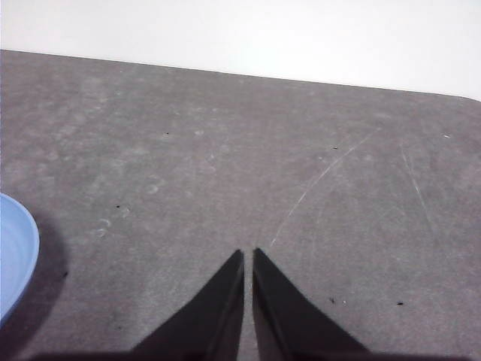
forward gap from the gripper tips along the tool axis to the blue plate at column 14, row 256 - 0.11 metres
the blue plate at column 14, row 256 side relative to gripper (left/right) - left
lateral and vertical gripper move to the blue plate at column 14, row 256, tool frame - 0.17 metres to the left; 0.07 metres down
